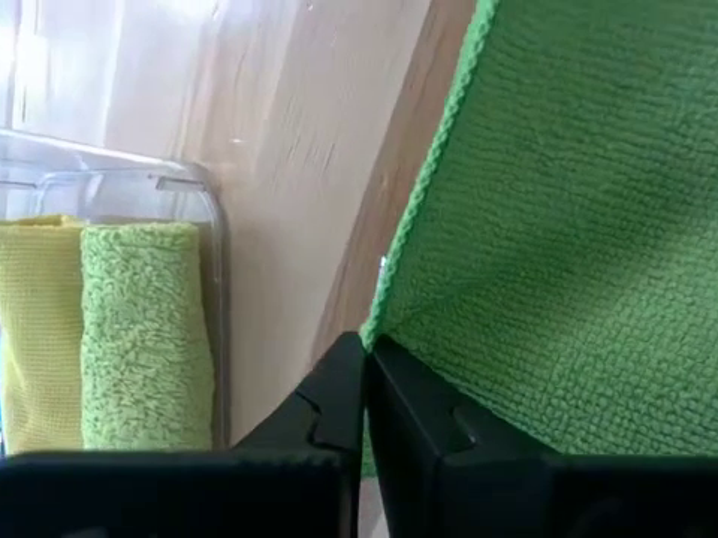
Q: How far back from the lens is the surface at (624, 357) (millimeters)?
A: ~106 millimeters
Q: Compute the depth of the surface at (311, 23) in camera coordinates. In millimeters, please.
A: ~144 millimeters
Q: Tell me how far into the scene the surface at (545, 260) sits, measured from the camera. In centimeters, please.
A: ~11.2 centimeters
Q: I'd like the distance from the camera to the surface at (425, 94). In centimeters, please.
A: ~12.8 centimeters
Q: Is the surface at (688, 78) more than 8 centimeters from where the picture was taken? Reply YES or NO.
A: YES
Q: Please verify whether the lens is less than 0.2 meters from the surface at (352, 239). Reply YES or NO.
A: YES
